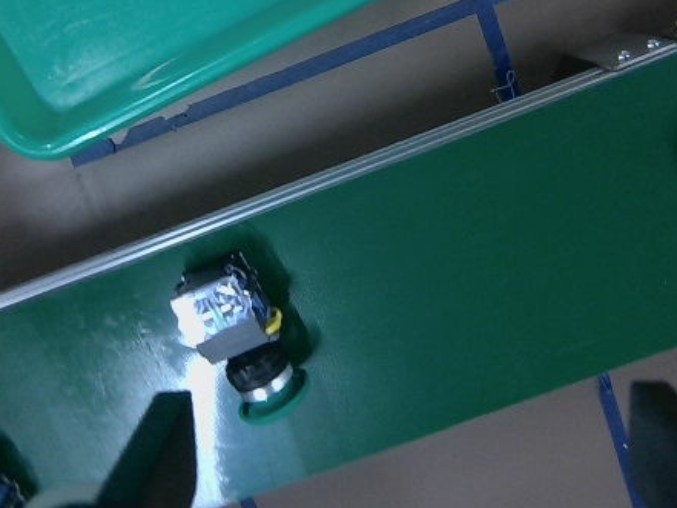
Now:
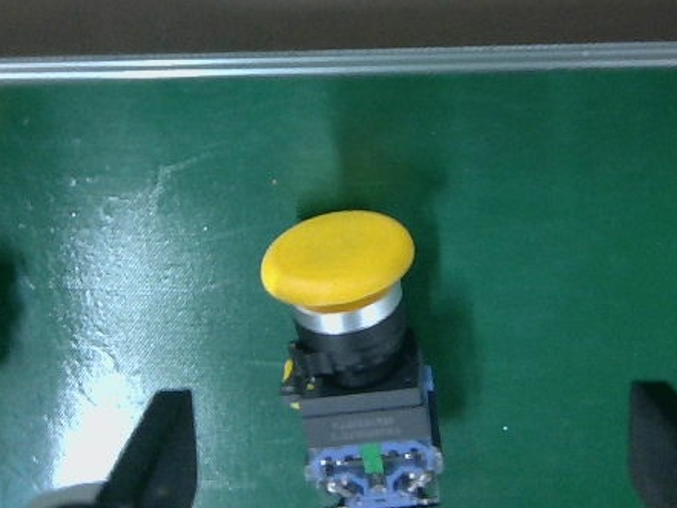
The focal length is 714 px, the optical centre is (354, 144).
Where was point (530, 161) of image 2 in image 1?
[355, 225]
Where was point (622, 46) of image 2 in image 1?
[382, 150]
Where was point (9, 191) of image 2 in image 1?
[97, 335]
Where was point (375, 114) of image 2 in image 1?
[268, 229]
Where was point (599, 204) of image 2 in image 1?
[399, 234]
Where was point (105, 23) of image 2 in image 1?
[117, 224]
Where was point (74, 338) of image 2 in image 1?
hidden
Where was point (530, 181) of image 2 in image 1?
[359, 235]
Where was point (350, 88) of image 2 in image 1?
[250, 221]
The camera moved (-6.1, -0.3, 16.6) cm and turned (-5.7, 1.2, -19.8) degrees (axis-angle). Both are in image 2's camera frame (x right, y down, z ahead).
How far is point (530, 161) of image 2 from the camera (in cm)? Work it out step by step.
Match in image 1: (355, 225)
Lens distortion: small
With the camera's turn undone = (355, 225) rotated by (5.7, -1.2, 19.8) degrees = (325, 148)
Shift in x = 325 - 530 = -205 px
Pixels from centre = 325 - 354 = -29 px
Depth = (focal length * move right - pixels from centre * move ahead) / shift = (714 * (-6.1) - (-29) * 16.6) / (-205) = (-4355.4 - (-481.4)) / (-205) = -3874 / (-205) = 18.9 cm
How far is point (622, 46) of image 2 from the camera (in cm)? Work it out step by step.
Match in image 1: (382, 150)
Lens distortion: small
With the camera's turn undone = (382, 150) rotated by (5.7, -1.2, 19.8) degrees = (376, 87)
Shift in x = 376 - 622 = -246 px
Pixels from centre = 376 - 354 = 22 px
Depth = (focal length * move right - pixels from centre * move ahead) / shift = (714 * (-6.1) - 22 * 16.6) / (-246) = (-4355.4 - 365.2) / (-246) = -4720.6 / (-246) = 19.2 cm
